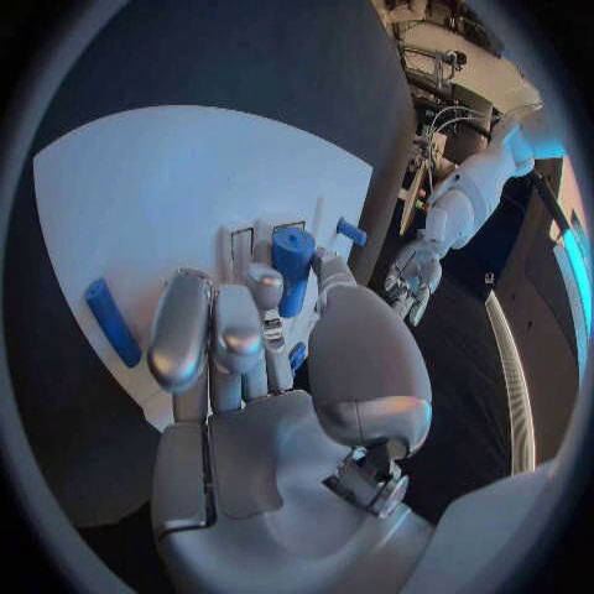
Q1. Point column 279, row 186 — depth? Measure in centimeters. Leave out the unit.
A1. 13.4

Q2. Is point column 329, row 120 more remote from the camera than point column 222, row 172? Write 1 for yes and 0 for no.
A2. 1

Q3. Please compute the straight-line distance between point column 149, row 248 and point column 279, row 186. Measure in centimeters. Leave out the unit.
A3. 10.7

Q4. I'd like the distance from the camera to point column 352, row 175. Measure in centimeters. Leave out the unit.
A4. 21.8

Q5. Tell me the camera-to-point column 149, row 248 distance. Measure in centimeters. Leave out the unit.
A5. 7.7

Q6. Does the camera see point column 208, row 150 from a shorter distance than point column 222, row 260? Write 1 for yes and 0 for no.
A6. 1

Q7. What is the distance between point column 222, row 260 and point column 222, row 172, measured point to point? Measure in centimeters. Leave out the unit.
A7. 5.3

